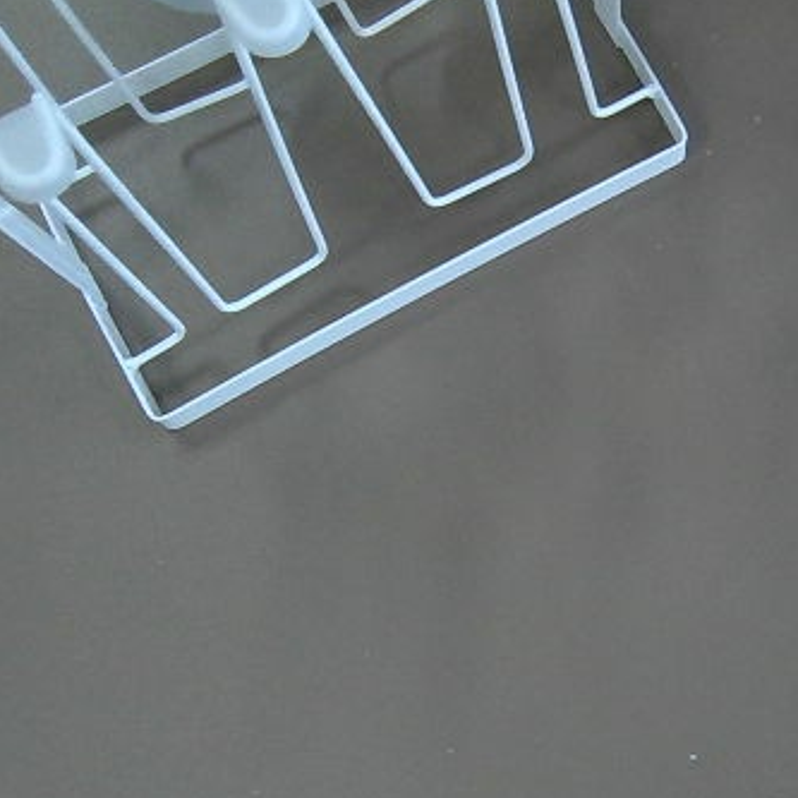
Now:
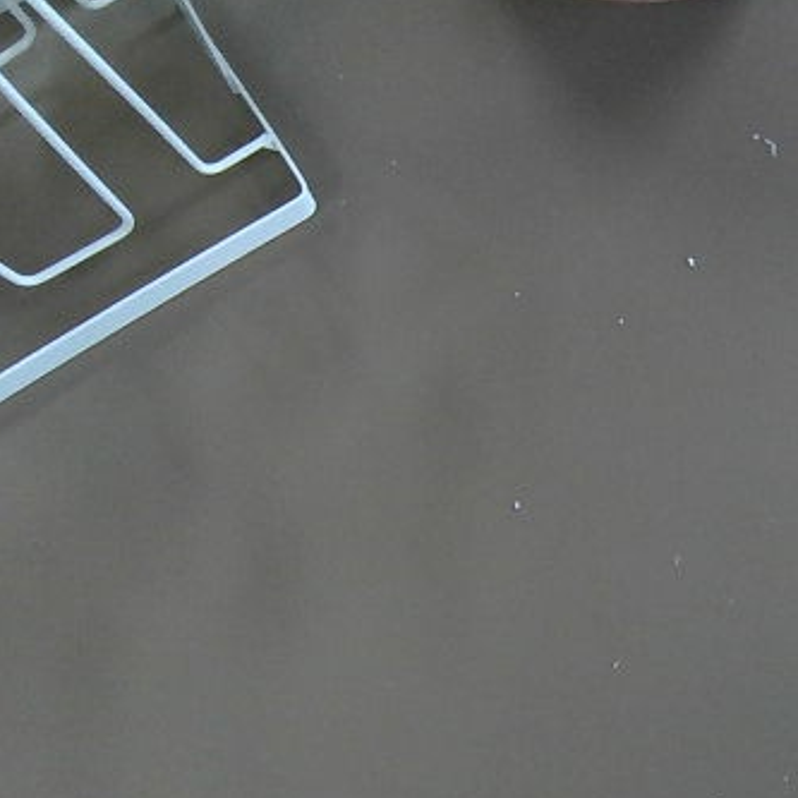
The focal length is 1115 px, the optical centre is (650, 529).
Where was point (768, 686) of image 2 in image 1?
out of view
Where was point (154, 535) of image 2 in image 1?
[527, 440]
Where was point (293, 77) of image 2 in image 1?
[671, 36]
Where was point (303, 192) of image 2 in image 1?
[678, 140]
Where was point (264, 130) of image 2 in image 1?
[650, 81]
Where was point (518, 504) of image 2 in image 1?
out of view
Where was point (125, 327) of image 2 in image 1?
[511, 251]
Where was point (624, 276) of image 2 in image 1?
out of view
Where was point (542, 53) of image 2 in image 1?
out of view
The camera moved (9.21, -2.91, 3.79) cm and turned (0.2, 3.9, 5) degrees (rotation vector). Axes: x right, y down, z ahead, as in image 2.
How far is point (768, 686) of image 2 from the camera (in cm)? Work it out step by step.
Match in image 1: out of view, so can't triangulate
Depth: about 39.1 cm
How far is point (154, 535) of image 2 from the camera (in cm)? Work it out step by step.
Match in image 1: (527, 440)
Lens distortion: small
Corrected for the turn = (527, 440) rotated by (-0.2, -3.9, -5) degrees = (442, 458)
Parallax in x = 442 - 154 = 288 px
Pixels from centre = 442 - 650 = -208 px
Depth = (focal length * move right - pixels from centre * move ahead) / parallax = (1115 * 9.21 - (-208) * 3.79) / 288 = (10269.15 - (-788.32)) / 288 = 11057.47 / 288 = 38.4 cm
